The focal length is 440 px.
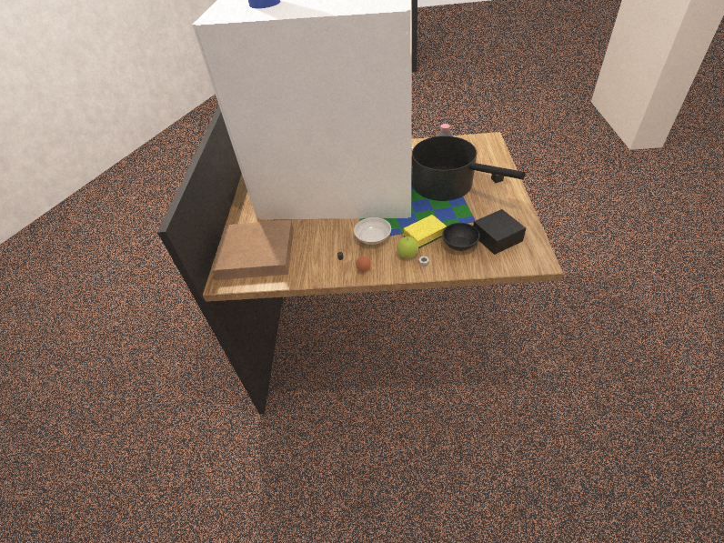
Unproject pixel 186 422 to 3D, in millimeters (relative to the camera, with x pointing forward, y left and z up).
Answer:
(1682, 676, -583)

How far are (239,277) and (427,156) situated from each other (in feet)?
2.425

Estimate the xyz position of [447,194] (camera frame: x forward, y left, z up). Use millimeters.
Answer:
(1356, -268, 241)

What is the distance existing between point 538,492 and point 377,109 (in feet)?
4.206

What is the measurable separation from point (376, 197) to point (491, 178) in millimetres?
420

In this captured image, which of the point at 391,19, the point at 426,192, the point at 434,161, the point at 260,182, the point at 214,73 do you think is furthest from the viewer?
the point at 434,161

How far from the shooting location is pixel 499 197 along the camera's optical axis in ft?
4.479

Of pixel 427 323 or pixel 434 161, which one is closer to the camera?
pixel 434 161

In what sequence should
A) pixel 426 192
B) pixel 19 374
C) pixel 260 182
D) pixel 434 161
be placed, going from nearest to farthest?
pixel 260 182 < pixel 426 192 < pixel 434 161 < pixel 19 374

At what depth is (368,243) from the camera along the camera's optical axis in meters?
1.235

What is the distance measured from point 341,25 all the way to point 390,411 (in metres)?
1.279

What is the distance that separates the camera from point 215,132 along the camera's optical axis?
4.426 ft

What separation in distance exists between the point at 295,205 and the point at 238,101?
341 mm

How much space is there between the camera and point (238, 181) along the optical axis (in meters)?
1.544

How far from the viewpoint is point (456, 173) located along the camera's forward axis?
1302 mm

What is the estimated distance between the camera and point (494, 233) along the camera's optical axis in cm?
118.2

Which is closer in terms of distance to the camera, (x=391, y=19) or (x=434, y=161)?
(x=391, y=19)

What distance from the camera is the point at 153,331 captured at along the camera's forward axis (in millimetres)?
2006

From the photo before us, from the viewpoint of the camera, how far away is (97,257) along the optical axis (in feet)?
7.868

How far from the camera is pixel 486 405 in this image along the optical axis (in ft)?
5.343

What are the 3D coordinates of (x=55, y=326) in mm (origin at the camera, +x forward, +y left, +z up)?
(2079, 1461, -261)

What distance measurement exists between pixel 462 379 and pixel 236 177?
113.8 cm
